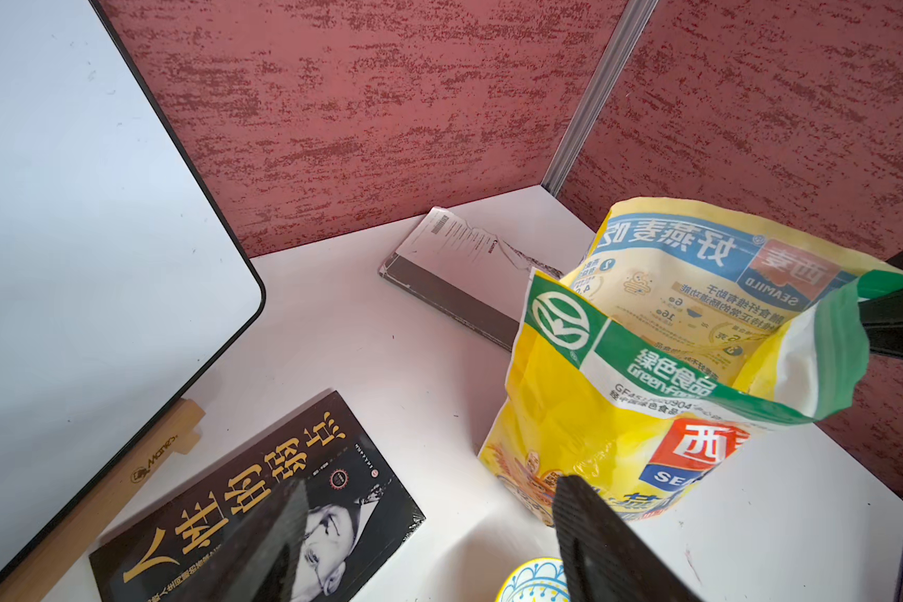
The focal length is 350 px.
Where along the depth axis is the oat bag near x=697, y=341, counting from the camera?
23.6 cm
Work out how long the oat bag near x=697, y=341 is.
20.2 cm
